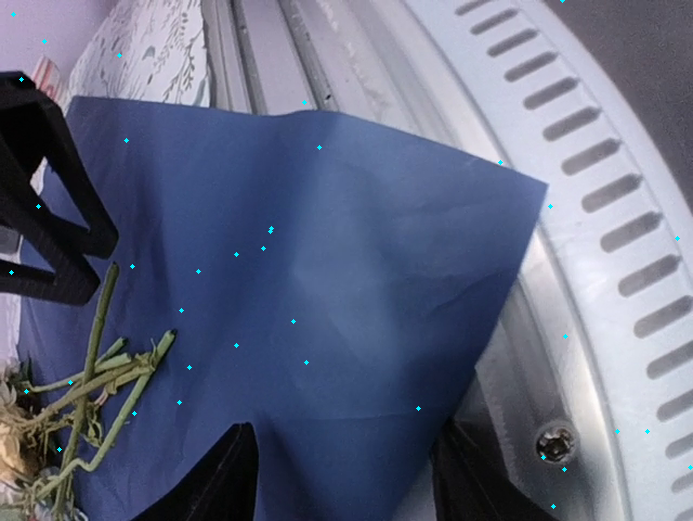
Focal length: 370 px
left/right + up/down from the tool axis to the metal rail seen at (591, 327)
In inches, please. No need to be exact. Right: 2 inches, up: 2 inches.
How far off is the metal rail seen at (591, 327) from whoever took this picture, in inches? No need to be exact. 3 inches.
